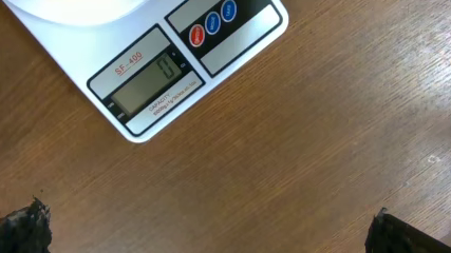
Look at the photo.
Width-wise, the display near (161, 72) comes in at 1.8 cm.
